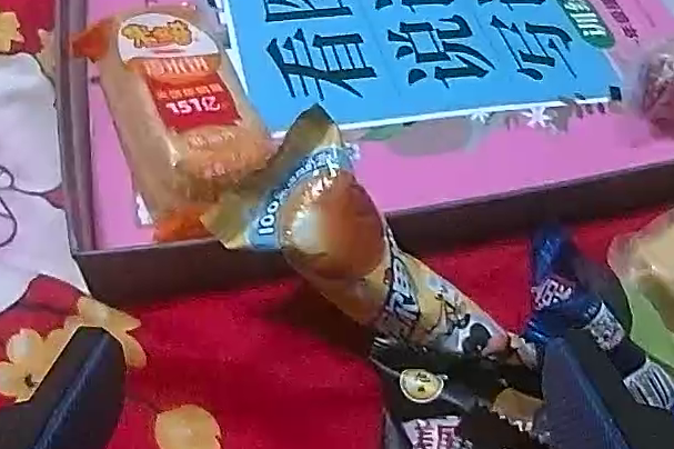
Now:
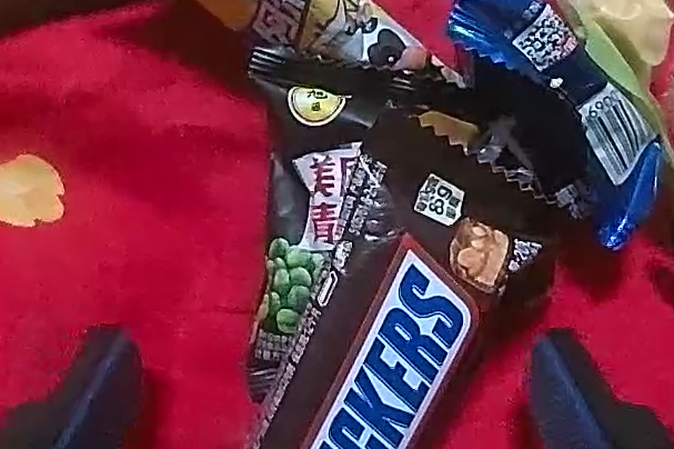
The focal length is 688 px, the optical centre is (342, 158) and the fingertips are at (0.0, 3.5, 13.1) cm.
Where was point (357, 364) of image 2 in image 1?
out of view
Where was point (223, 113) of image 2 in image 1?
[345, 377]
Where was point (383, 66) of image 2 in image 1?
[473, 354]
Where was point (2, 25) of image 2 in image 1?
[162, 293]
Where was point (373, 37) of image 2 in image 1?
[467, 331]
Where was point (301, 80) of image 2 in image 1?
[409, 364]
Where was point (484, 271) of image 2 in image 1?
out of view
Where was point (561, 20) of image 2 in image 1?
[614, 317]
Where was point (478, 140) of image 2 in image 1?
[542, 413]
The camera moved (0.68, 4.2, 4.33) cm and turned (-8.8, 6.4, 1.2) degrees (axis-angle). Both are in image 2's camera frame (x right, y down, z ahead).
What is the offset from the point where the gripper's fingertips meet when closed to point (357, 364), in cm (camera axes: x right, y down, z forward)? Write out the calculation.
In image 1: out of view, so can't triangulate
Depth by eye ≈ 11.3 cm
Right of the camera = (x - centre x) * depth / focal length = (357 - 342) * 11.3 / 688 = 0.2 cm
Down from the camera = (y - centre y) * depth / focal length = (364 - 158) * 11.3 / 688 = 3.4 cm
Offset = (right, down, depth) - fingertips = (0.2, 3.4, 11.3) - (0.0, 3.5, 13.1) = (0.2, -0.1, -1.8) cm
Is that point where the fingertips would close? yes
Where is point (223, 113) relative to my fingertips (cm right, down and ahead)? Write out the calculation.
In image 1: (345, 377)
Lens distortion: small
With the camera's turn undone = (345, 377) rotated by (8.8, -6.4, -1.2) degrees = (272, 267)
Parallax in y = 267 - 113 = 154 px
Pixels from centre = 267 - 158 = 109 px
Depth = (focal length * move down - pixels from centre * move ahead) / parallax = (688 * 4.2 - 109 * 4.33) / 154 = (2889.6 - 471.97) / 154 = 2417.63 / 154 = 15.7 cm
Right of the camera = (x - centre x) * depth / focal length = (223 - 342) * 15.7 / 688 = -2.7 cm
Down from the camera = (y - centre y) * depth / focal length = (113 - 158) * 15.7 / 688 = -1.0 cm
Offset = (right, down, depth) - fingertips = (-2.7, -1.0, 15.7) - (0.0, 3.5, 13.1) = (-2.7, -4.5, 2.6) cm
Is that point where the fingertips would close? no
